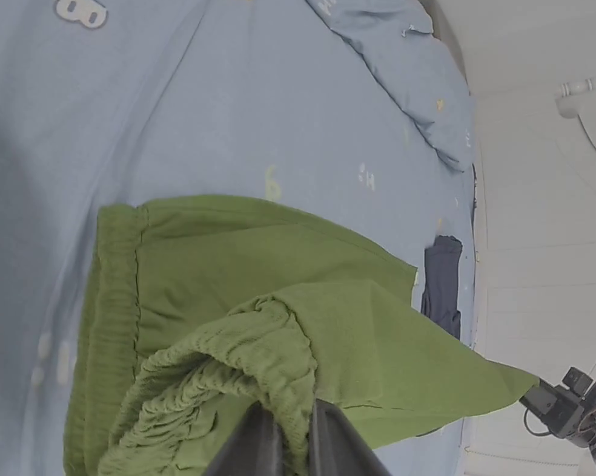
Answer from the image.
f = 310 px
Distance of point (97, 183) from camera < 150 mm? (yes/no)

No.

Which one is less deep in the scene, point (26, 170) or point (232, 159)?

point (26, 170)

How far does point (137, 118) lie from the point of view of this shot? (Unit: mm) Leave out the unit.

212

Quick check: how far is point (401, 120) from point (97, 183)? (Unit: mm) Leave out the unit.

585

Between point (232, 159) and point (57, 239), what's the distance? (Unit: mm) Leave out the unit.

162

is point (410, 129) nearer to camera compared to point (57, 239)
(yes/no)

No.

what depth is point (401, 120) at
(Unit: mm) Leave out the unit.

609

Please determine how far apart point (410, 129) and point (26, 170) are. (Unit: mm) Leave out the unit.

670

